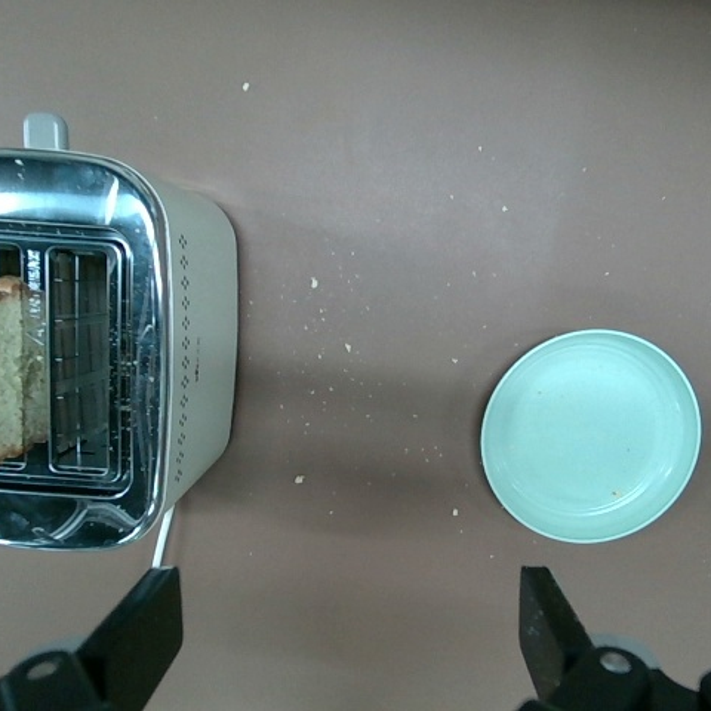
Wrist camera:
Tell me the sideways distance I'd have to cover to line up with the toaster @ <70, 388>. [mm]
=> 194 to the left
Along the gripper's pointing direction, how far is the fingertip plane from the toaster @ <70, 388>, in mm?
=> 204
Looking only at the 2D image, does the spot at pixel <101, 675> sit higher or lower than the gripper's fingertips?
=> lower
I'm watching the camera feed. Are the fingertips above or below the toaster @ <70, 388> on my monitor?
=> below
